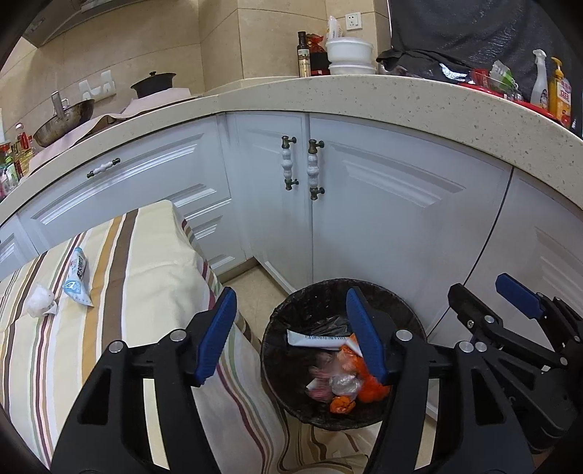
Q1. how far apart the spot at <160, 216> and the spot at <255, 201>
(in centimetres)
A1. 40.7 cm

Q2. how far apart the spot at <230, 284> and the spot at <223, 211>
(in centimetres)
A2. 37.5 cm

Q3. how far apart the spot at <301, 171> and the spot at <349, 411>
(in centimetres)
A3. 47.8 cm

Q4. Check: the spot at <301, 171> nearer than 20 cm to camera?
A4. no

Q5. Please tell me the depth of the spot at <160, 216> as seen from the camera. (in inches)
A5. 13.0 in

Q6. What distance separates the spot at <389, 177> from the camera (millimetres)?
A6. 297 mm

